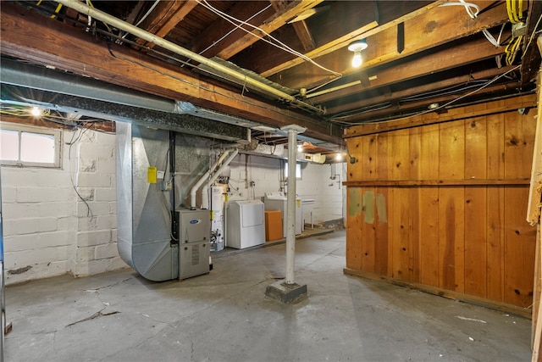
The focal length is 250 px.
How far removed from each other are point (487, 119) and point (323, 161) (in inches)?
166

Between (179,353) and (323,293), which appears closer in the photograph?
(179,353)

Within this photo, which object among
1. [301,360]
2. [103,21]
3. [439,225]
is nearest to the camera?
[103,21]

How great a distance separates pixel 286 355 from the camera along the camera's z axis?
177cm

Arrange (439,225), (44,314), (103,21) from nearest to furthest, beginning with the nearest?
(103,21), (44,314), (439,225)

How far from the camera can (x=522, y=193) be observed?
2.32m

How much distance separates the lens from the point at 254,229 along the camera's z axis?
4.98 metres

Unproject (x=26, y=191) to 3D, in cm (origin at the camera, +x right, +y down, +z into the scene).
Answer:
(-298, 12, 307)

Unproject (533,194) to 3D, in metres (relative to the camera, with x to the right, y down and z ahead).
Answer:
(1.66, 0.09, 1.58)

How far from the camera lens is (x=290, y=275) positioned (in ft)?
9.14

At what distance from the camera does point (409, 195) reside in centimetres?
299

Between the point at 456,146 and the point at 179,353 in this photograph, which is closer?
the point at 179,353

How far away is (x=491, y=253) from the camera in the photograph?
2.47 m

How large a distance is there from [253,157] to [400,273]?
3733 millimetres

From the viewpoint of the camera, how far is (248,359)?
5.67 feet

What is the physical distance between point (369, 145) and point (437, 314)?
6.55 ft

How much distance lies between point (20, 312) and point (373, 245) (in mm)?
3783

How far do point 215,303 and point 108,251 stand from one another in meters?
1.96

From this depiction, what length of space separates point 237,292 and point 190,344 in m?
0.96

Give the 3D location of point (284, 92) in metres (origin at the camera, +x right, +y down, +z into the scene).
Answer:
(0.13, -0.83, 2.38)

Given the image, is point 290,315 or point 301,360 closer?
point 301,360

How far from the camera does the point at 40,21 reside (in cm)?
130

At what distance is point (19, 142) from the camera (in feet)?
10.0
